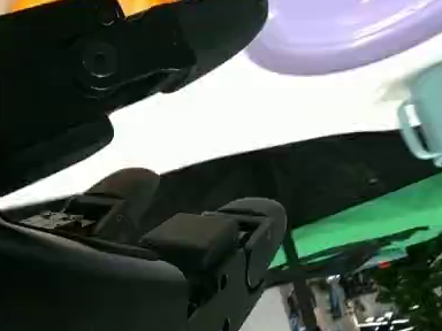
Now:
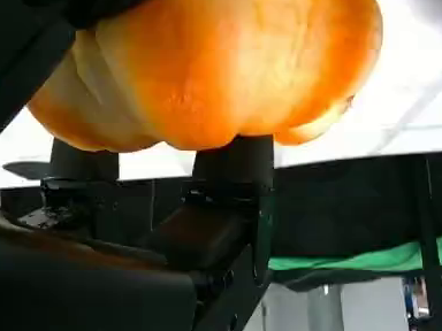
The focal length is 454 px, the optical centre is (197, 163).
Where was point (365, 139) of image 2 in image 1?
[217, 134]
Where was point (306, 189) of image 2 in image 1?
[184, 205]
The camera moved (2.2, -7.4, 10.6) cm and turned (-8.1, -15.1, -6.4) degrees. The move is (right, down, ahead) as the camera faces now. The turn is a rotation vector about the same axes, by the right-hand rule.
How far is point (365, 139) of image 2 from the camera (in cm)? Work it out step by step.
Same point in image 1: (217, 134)
Lens distortion: small
Corrected for the turn = (217, 134) rotated by (8.1, 15.1, 6.4) degrees = (350, 75)
Shift in y = 75 - 139 = -64 px
Pixels from centre = 75 - 163 = -88 px
Depth = (focal length * move down - pixels from centre * move ahead) / shift = (454 * (-7.4) - (-88) * 10.6) / (-64) = (-3359.6 - (-932.8)) / (-64) = -2426.8 / (-64) = 37.9 cm
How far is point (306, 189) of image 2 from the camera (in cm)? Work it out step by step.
Same point in image 1: (184, 205)
Lens distortion: small
Corrected for the turn = (184, 205) rotated by (8.1, 15.1, 6.4) degrees = (304, 146)
Shift in y = 146 - 189 = -43 px
Pixels from centre = 146 - 163 = -17 px
Depth = (focal length * move down - pixels from centre * move ahead) / shift = (454 * (-7.4) - (-17) * 10.6) / (-43) = (-3359.6 - (-180.2)) / (-43) = -3179.4 / (-43) = 73.9 cm
